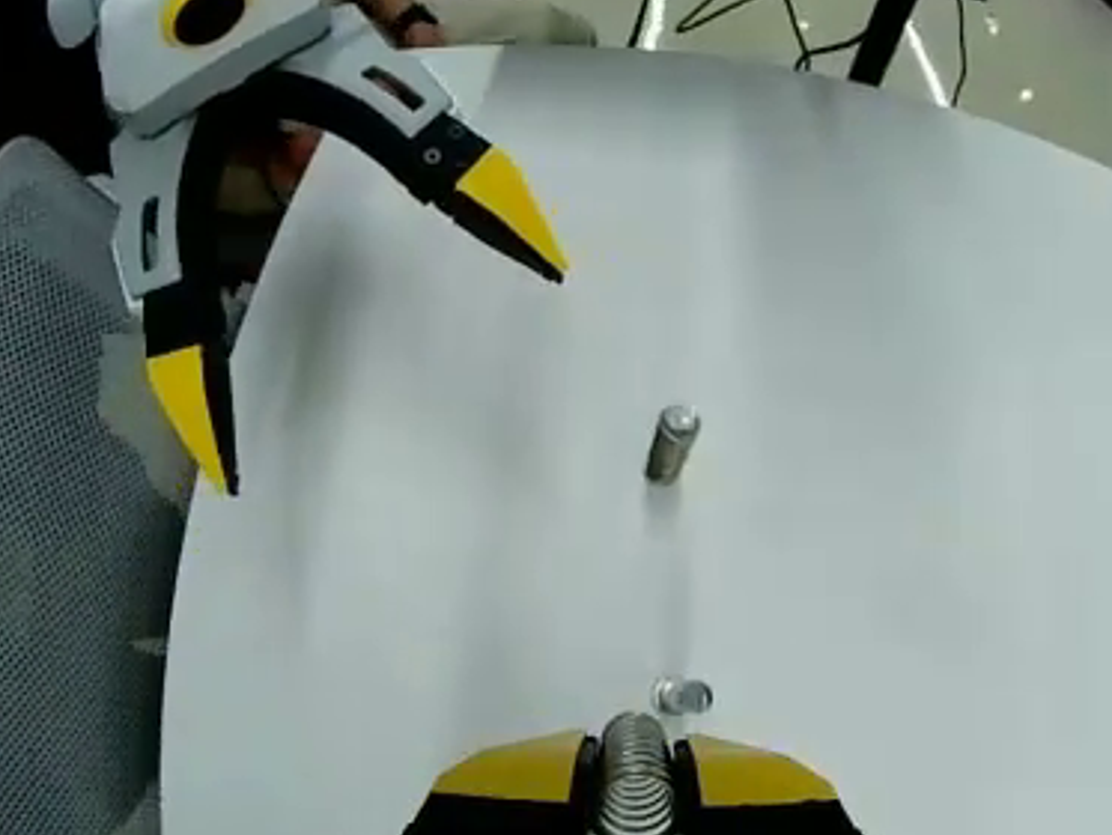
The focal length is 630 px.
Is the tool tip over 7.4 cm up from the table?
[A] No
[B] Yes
[B] Yes
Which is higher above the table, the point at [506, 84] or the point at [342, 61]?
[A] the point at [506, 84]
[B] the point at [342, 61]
[B] the point at [342, 61]
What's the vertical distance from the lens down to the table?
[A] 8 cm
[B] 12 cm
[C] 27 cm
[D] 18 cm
[C] 27 cm
